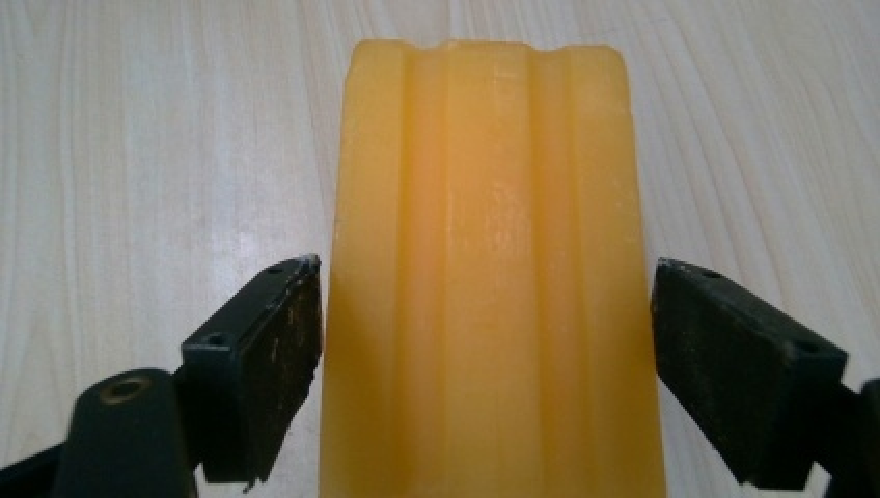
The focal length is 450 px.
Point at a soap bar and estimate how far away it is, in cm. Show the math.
Position in the image: (490, 389)
Opposite edges: (331, 269), (642, 269)
Span in the image = 642 − 331 = 311 px
True span ≈ 6.1 cm
Depth = focal length × true span ÷ span in the image = 450 × 6.1 ÷ 311 = 8.8 cm
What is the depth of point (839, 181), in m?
0.198
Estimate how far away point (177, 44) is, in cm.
21.2
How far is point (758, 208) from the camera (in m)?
0.195
